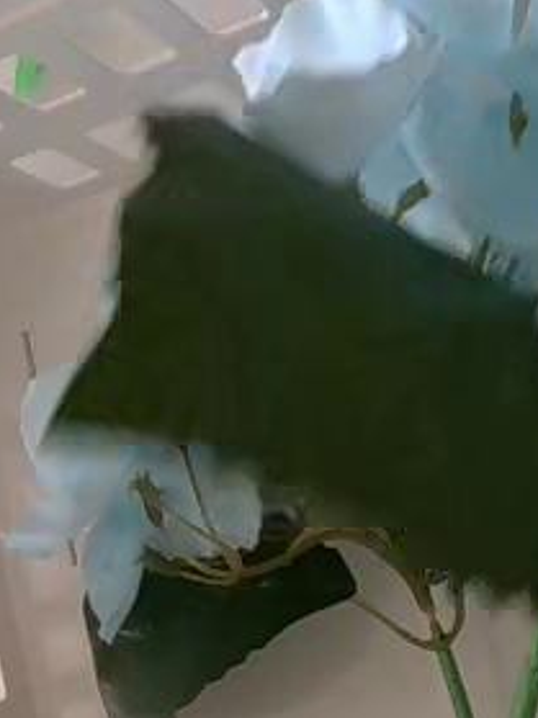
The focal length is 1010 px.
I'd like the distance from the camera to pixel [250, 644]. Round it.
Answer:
0.25 m
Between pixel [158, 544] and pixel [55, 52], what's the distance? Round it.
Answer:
0.11 m
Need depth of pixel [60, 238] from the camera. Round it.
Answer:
0.31 m
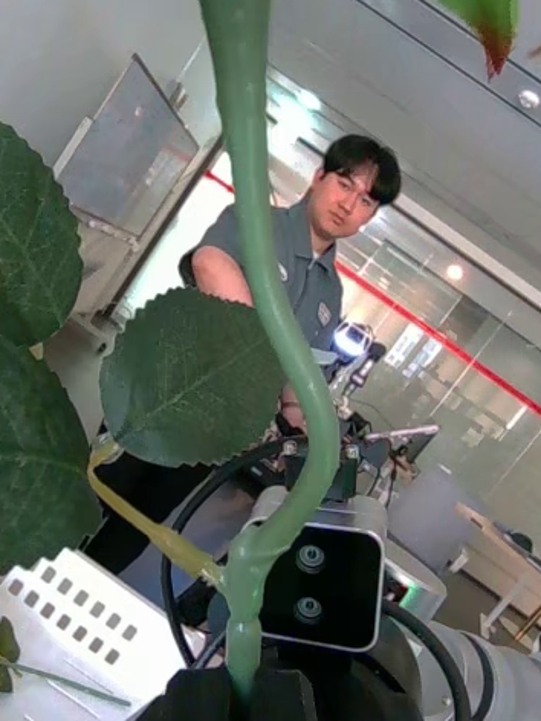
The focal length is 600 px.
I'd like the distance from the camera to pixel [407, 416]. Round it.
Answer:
5.36 m
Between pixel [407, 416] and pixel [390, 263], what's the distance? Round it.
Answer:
1.36 m
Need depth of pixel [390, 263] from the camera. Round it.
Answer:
5.39 m
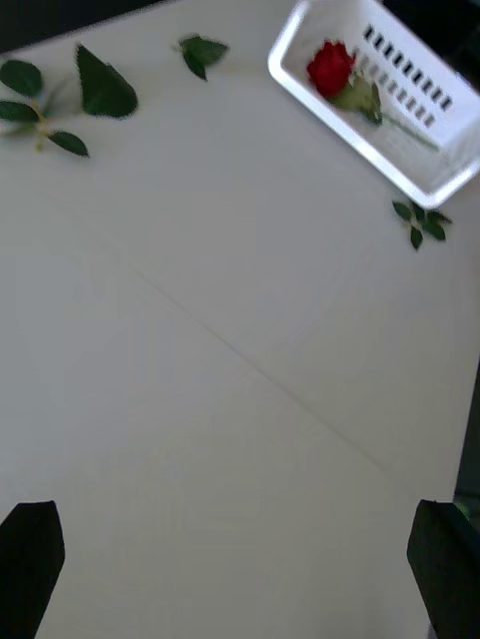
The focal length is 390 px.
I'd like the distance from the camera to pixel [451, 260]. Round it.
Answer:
0.66 m
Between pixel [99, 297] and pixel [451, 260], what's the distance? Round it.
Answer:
0.57 m
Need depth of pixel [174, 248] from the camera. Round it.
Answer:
0.43 m
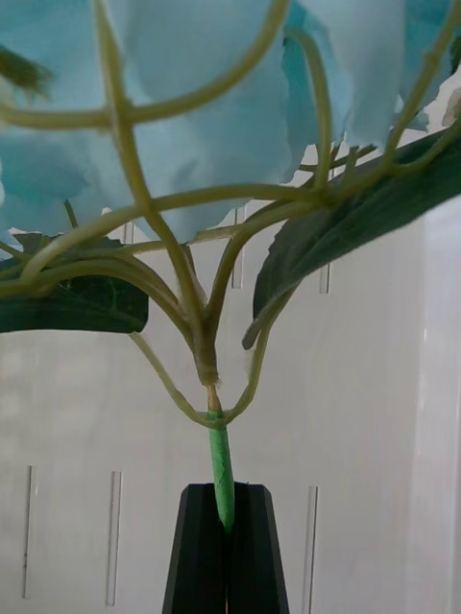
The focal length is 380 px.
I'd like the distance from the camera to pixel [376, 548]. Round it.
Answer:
0.20 m
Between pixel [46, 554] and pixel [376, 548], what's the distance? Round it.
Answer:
0.18 m
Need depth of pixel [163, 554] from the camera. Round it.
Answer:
0.21 m
